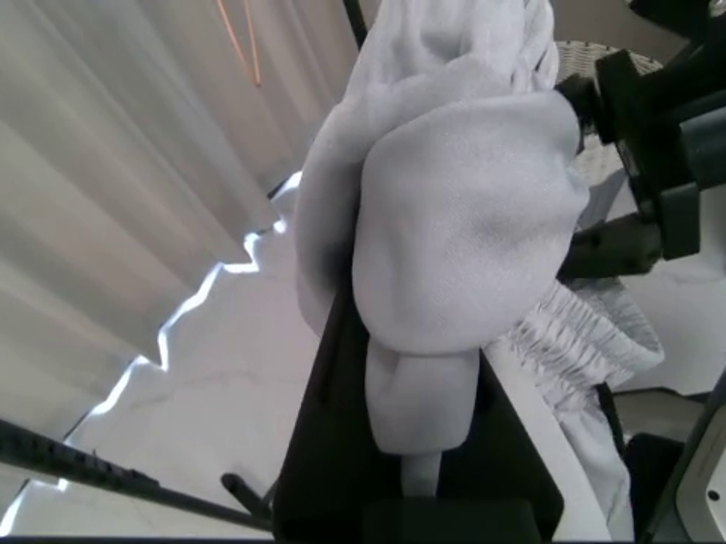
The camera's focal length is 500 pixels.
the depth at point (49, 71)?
Around 1.03 meters
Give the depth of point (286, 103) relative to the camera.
Around 1.62 meters
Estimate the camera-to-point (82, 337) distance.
Around 1.32 meters
